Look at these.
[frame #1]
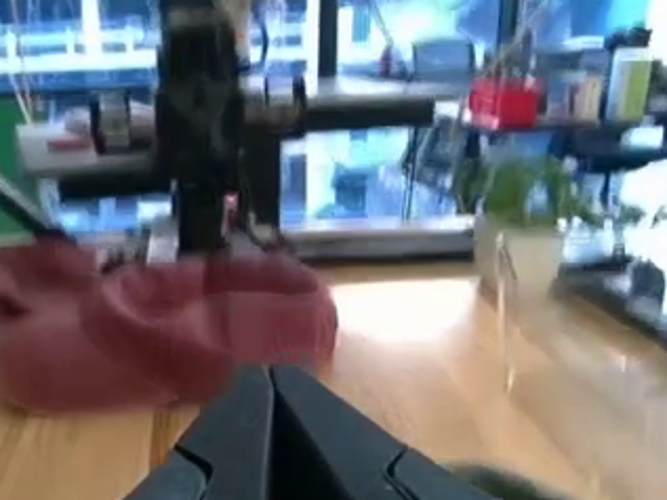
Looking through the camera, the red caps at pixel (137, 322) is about 19 in away.
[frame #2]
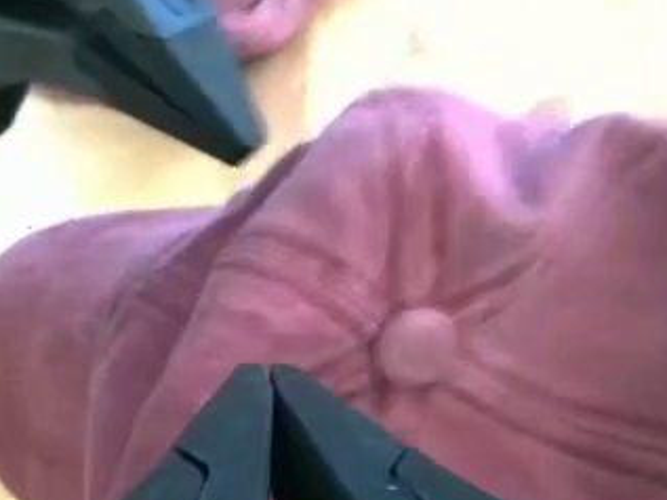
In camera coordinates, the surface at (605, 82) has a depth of 11 in.
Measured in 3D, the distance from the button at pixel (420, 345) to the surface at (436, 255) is 1 in.
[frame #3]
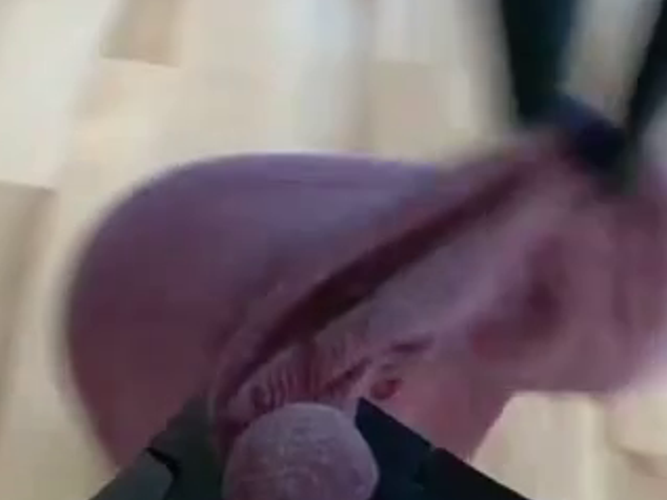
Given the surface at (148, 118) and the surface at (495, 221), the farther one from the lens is the surface at (148, 118).
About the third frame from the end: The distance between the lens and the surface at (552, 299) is 28 in.
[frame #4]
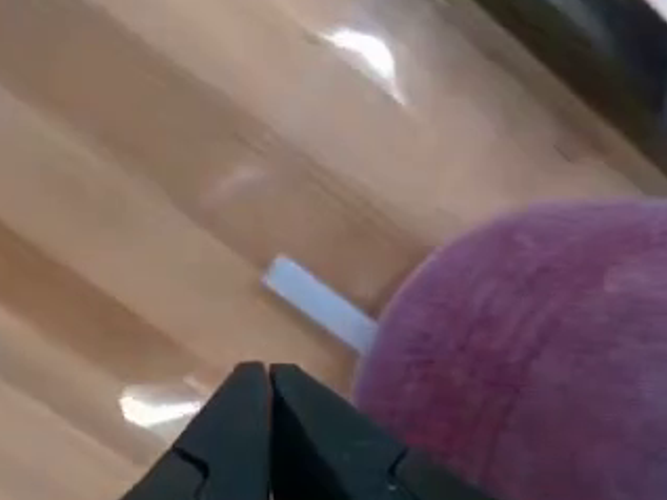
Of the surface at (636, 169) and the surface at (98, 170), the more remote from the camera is the surface at (636, 169).
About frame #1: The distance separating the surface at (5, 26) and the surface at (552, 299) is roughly 115 in.
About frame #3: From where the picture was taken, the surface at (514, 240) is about 5 in away.
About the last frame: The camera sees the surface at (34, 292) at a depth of 6 in.
